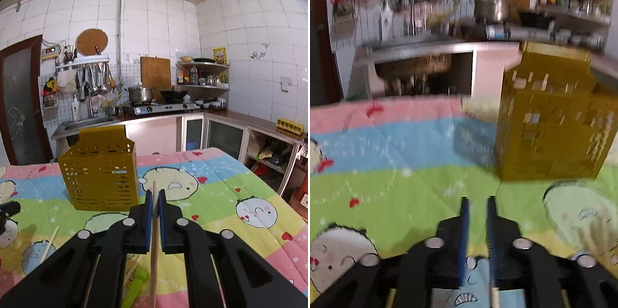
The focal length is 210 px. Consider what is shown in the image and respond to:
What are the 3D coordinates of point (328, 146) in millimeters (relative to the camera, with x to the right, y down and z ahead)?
(-238, -13, 310)

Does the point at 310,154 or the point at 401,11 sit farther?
the point at 401,11

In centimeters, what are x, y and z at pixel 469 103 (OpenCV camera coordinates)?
(1.0, -10.2, 41.2)

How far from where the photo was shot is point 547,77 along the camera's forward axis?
254 millimetres

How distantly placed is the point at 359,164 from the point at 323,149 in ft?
0.321

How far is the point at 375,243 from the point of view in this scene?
0.638 ft

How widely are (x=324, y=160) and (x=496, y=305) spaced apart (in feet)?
1.016

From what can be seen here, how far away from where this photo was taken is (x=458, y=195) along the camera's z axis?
24.8cm

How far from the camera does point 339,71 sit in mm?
1229

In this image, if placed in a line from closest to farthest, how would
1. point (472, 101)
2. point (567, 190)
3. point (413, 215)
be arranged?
point (413, 215)
point (567, 190)
point (472, 101)

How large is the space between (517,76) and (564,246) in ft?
0.708

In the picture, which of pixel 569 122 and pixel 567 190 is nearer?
pixel 569 122

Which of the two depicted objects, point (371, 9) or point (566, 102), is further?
point (371, 9)

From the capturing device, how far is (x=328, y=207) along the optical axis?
0.724 ft

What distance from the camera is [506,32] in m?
1.088

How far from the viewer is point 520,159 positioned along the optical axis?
245mm

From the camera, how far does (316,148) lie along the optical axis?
0.998ft

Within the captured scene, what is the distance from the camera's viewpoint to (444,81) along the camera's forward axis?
1.426 metres

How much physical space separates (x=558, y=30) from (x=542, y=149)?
2122 millimetres

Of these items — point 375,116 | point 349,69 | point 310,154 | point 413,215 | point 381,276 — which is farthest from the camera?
point 349,69

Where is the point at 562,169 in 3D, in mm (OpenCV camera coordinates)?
(131, 22, 257)

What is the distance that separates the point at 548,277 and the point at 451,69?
4.477 feet

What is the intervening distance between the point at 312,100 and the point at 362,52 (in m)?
0.704
